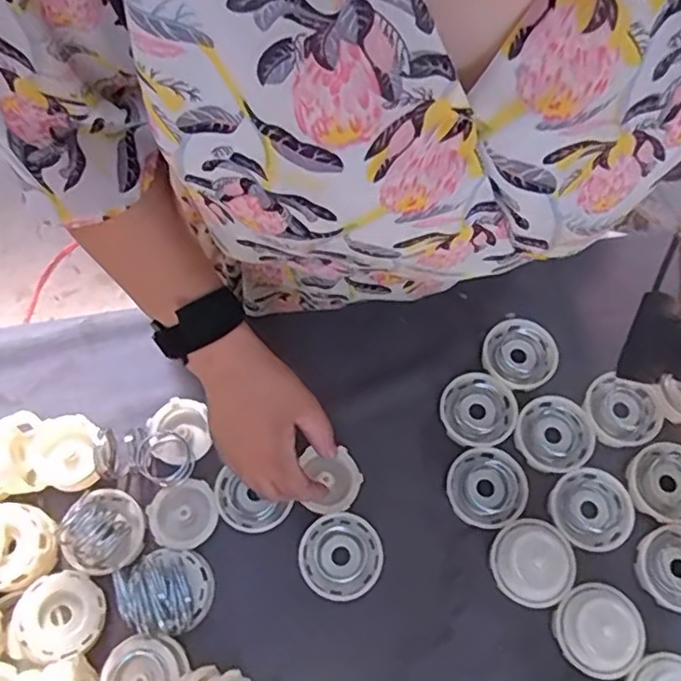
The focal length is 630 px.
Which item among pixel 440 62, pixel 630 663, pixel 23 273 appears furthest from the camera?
pixel 23 273

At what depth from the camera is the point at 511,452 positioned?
1.659 ft

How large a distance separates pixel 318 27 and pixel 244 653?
40.9 centimetres

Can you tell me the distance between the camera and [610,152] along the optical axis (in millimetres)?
271

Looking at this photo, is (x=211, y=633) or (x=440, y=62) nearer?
(x=440, y=62)

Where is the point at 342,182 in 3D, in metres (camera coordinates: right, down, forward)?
(0.001, -0.066, 0.266)

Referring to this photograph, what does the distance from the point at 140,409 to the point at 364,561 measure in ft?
0.72

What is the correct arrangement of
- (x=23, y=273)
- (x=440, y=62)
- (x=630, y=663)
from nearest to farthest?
(x=440, y=62) → (x=630, y=663) → (x=23, y=273)

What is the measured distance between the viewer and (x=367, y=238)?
0.30 meters

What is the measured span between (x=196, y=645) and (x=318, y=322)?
263 mm

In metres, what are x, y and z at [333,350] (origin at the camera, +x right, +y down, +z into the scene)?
(-0.006, 0.008, 0.537)

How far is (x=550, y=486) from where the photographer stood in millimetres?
496

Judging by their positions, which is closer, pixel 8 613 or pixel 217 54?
pixel 217 54

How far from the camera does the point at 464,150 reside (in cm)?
26.1

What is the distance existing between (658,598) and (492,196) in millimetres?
354

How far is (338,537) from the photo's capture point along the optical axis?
0.48m

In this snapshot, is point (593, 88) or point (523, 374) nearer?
point (593, 88)

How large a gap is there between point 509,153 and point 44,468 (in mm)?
409

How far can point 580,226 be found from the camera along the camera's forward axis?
12.02 inches

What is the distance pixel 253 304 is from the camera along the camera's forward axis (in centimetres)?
50.4

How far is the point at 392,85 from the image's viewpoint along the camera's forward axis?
0.23 meters

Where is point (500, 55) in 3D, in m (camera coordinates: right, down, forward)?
(0.061, -0.109, 0.241)

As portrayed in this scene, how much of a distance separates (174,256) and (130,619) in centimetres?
24.6
